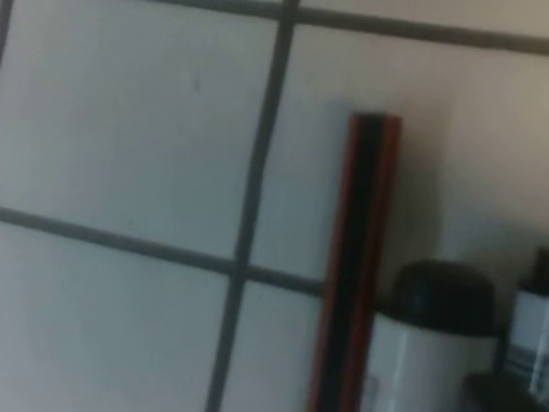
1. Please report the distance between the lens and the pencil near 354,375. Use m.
0.143 meters.
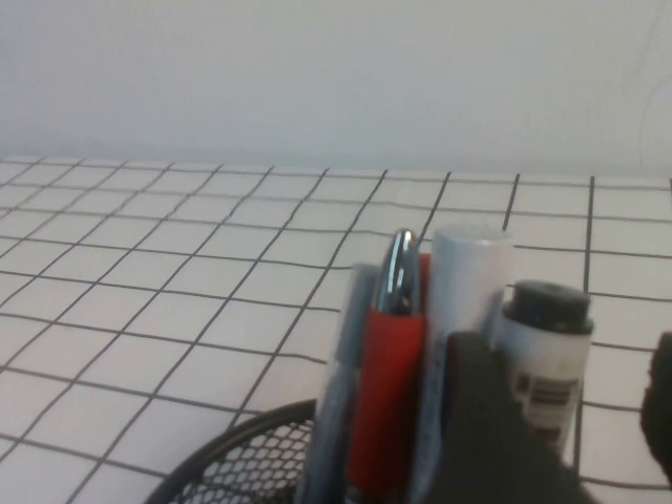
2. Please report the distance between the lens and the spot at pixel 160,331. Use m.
0.364 meters.
